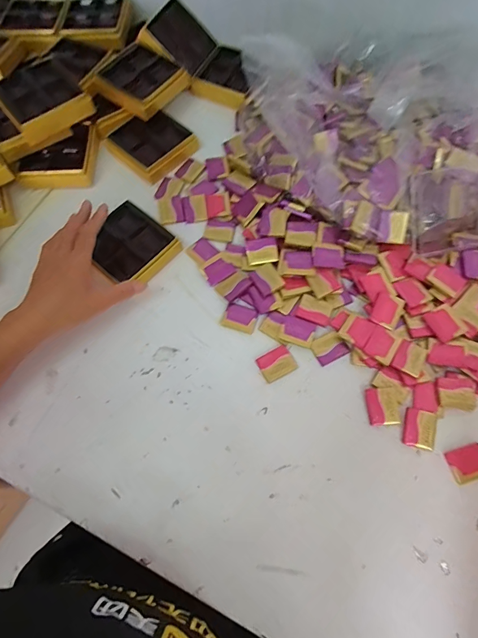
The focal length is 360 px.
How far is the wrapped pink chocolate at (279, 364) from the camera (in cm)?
41.6
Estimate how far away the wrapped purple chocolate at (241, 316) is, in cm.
43.8
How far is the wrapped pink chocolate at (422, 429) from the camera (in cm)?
38.1
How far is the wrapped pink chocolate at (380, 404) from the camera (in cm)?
39.0
